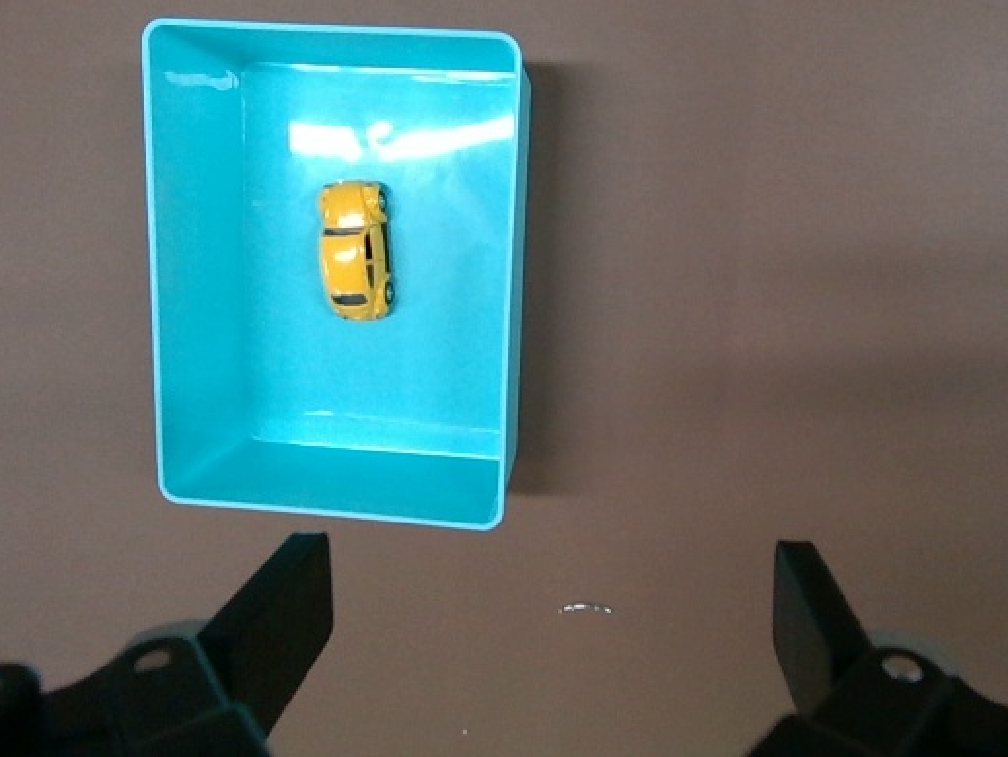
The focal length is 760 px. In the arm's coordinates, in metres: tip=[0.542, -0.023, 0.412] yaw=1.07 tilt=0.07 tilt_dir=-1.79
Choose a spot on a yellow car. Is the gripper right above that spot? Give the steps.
Yellow car: pixel (355, 261)
Spot straight below the gripper: (625, 320)
Gap right in the image ≈ -0.193 m
Gap up in the image ≈ 0.051 m
Image right, in the arm's axes = (cos(yaw), sin(yaw)) = (cos(1.07), sin(1.07)) = (0.480, 0.877)
Image up, in the arm's axes = (-sin(yaw), cos(yaw)) = (-0.877, 0.480)
Move = gap right * image right + gap up * image up = -0.193 * (0.480, 0.877) + 0.051 * (-0.877, 0.480) = (-0.137, -0.145) m
Goal = tip + move = (0.542, -0.023) + (-0.137, -0.145) = (0.405, -0.168) m
Distance to move = sqrt((-0.137)^2 + (-0.145)^2) = 0.199 m
Lined up (within 0.02 m)? 0.199 >= 0.02, so no
